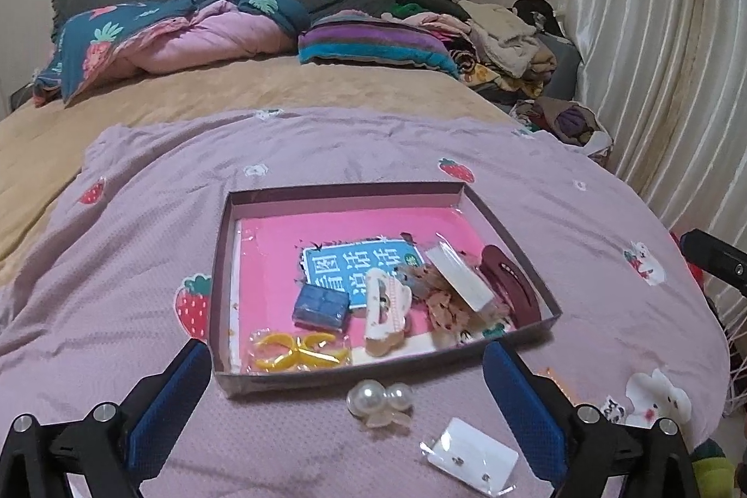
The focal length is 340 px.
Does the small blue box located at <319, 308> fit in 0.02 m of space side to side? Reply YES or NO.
NO.

